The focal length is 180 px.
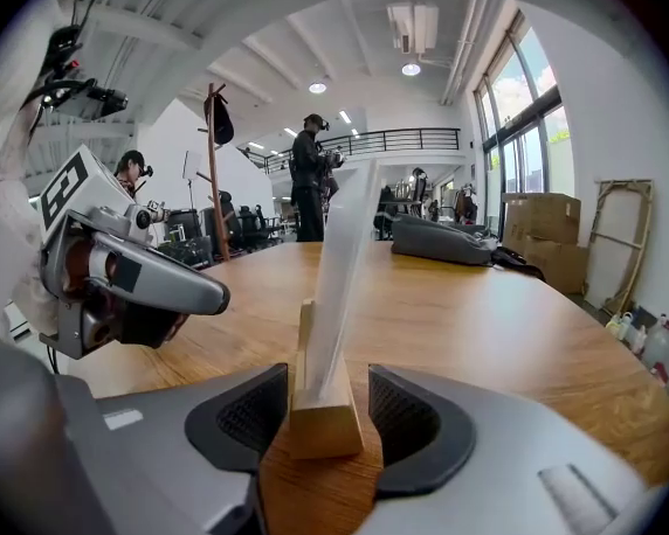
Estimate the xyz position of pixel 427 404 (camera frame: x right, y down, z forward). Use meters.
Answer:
(0.037, 0.052, 0.053)

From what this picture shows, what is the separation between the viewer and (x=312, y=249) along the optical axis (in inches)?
29.05

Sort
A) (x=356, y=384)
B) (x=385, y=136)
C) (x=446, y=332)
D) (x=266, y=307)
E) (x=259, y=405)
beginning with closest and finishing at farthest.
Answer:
(x=259, y=405), (x=356, y=384), (x=446, y=332), (x=266, y=307), (x=385, y=136)

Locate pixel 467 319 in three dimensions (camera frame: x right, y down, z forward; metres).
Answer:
(0.177, 0.067, 0.200)

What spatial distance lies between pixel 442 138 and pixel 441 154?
0.58m

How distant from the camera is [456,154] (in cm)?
449.3

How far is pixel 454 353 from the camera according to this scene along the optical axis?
0.489 ft

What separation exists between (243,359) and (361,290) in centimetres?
21.9

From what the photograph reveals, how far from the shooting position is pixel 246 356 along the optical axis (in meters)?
0.16

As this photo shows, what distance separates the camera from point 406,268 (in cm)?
42.5

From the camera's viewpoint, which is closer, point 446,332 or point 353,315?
point 446,332

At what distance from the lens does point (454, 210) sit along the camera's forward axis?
4.50 metres

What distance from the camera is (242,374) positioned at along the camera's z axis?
78 millimetres

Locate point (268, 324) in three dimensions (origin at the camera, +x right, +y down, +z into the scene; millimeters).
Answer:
(-88, 76, 221)

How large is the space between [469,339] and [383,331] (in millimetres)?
101

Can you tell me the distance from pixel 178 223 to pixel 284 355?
9.981 feet

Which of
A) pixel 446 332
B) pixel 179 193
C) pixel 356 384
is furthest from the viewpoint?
pixel 179 193

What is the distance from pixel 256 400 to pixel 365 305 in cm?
20.9

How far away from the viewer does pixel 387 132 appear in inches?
193.31

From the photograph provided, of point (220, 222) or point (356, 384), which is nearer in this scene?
point (356, 384)

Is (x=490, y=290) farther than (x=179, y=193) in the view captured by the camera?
No

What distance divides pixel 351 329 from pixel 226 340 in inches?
6.11

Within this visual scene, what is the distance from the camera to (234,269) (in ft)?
1.70
